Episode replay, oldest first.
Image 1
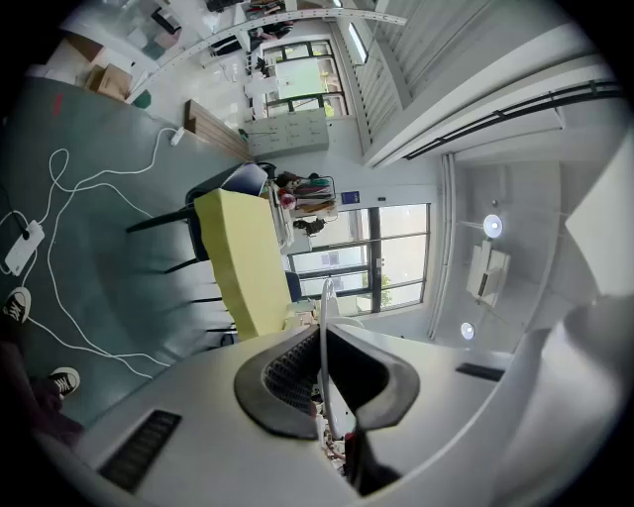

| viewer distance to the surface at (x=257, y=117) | 2.76 metres |
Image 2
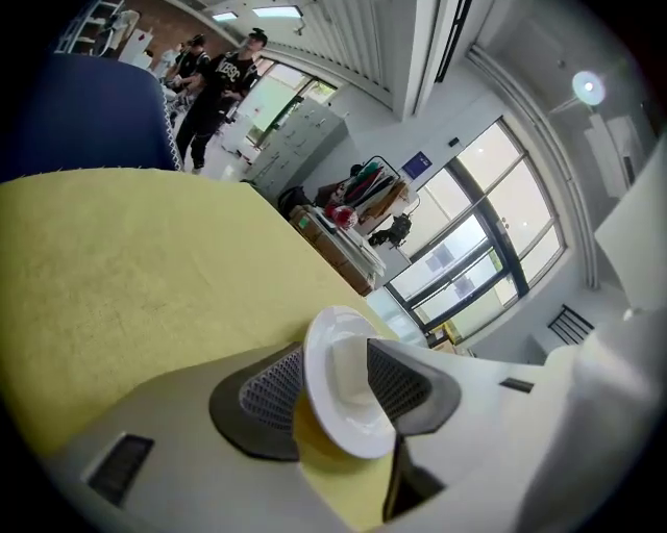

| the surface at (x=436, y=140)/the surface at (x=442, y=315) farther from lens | the surface at (x=442, y=315) |
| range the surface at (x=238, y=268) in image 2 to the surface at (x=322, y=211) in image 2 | 1.83 metres |
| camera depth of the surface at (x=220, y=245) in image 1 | 0.55 metres |
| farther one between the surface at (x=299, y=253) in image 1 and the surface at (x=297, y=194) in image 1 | the surface at (x=299, y=253) in image 1 |
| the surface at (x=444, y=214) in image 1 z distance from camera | 3.46 metres |
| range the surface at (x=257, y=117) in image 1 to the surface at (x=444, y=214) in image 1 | 5.55 metres |
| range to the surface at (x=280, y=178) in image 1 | 3.00 metres |
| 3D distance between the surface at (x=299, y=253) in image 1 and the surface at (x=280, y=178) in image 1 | 2.08 metres |
